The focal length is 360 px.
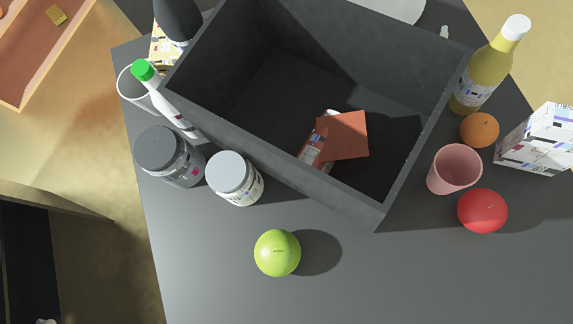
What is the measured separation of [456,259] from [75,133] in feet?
5.945

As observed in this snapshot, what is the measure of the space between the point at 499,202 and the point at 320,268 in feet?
1.024

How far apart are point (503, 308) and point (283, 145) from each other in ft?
1.542

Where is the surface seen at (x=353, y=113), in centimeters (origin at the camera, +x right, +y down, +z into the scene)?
(11.9, -8.7, 64.0)

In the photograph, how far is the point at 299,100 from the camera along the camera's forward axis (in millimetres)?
749

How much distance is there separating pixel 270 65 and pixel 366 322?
0.538 m

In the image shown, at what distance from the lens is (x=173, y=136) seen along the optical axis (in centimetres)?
62.1

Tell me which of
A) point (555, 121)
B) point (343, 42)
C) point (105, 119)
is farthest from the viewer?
point (105, 119)

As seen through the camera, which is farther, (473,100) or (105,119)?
(105,119)

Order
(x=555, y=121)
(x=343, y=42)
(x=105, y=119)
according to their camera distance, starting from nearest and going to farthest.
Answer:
(x=555, y=121) < (x=343, y=42) < (x=105, y=119)

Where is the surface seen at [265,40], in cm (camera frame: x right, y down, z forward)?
(-4.4, -25.2, 75.0)

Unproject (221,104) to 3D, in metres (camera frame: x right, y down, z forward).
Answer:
(-0.128, -0.115, 0.721)

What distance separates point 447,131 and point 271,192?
0.356m

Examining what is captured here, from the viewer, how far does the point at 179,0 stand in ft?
1.958

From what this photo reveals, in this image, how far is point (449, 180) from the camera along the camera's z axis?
25.83 inches

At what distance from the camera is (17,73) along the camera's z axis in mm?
1948

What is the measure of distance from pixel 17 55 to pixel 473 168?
234.3 cm

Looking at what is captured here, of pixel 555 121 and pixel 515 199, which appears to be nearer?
pixel 555 121

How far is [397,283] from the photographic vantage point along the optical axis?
2.044 feet

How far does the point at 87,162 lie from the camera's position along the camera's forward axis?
1743 mm

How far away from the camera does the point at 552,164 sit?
0.589 meters

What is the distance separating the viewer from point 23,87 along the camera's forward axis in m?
1.914

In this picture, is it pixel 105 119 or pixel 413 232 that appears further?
pixel 105 119
